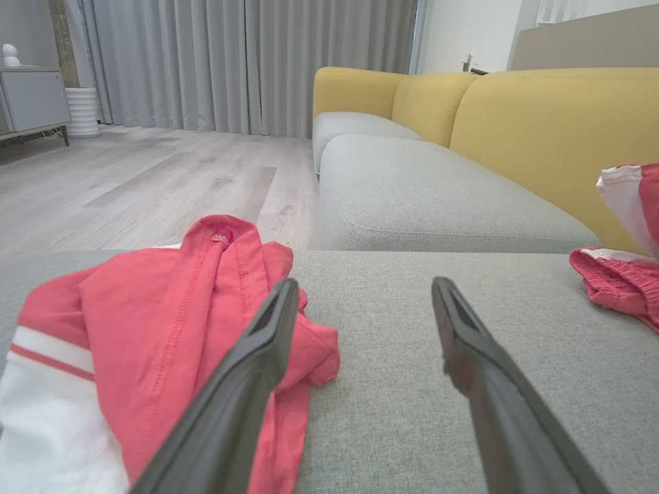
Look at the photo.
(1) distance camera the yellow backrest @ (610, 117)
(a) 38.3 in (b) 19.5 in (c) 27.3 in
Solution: (c)
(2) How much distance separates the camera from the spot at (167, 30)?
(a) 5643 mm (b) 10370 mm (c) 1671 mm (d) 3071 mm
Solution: (d)
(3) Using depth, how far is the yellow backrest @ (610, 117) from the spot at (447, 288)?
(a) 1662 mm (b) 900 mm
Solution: (b)
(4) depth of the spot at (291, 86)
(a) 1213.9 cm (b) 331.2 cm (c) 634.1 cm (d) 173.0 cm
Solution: (b)
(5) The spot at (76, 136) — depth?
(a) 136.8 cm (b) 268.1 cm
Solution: (b)
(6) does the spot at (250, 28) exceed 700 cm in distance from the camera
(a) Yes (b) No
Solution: (b)
